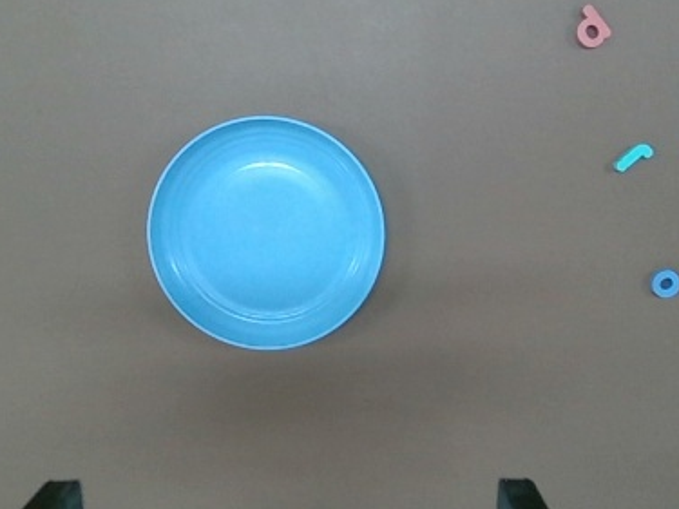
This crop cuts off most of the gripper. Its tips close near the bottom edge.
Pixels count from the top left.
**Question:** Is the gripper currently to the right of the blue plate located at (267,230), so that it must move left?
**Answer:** yes

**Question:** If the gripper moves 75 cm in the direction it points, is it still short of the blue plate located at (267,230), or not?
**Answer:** no

